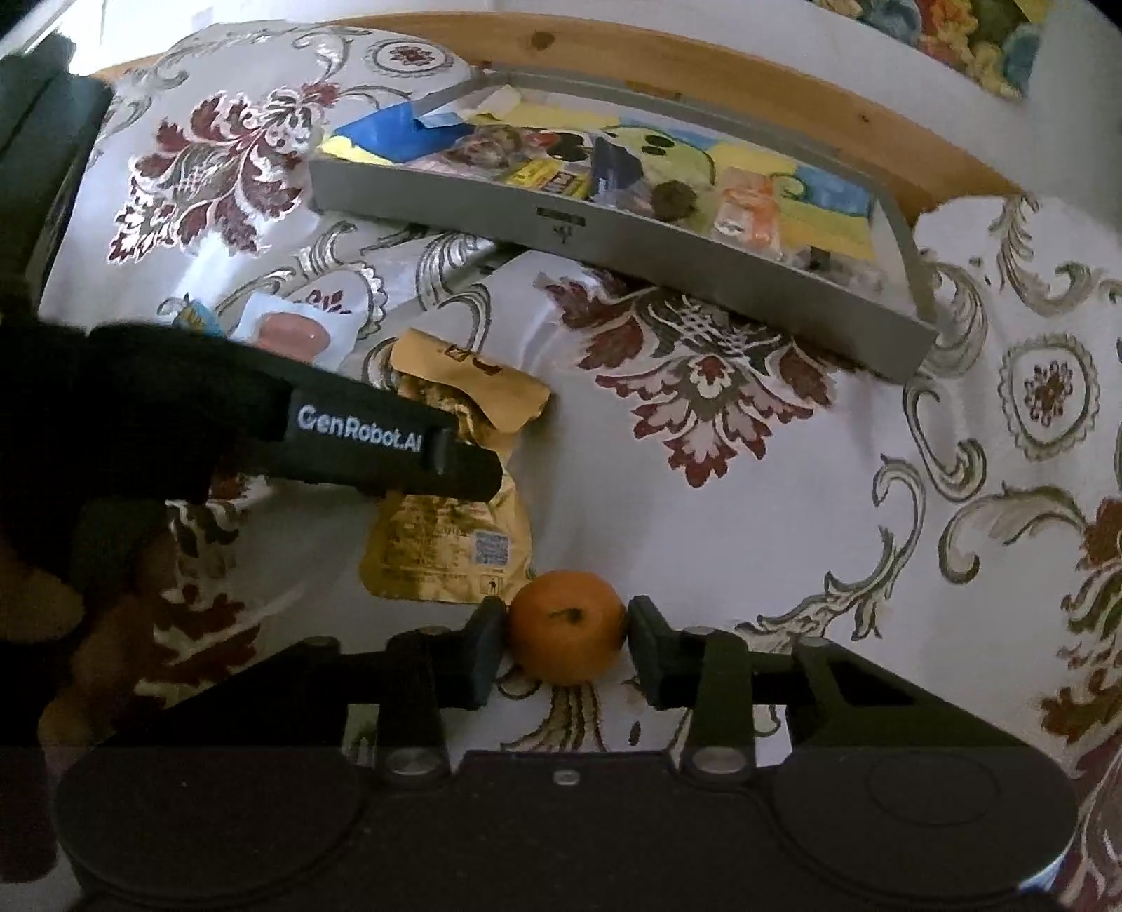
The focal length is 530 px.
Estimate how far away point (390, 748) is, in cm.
5.7
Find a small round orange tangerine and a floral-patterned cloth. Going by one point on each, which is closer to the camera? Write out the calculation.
Small round orange tangerine: pixel (566, 625), depth: about 12.6 cm
Floral-patterned cloth: pixel (772, 506), depth: about 18.6 cm
Compare the depths: 12.6 < 18.6
Closer to the camera: small round orange tangerine
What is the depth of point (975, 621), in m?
0.147
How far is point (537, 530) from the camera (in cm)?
18.8
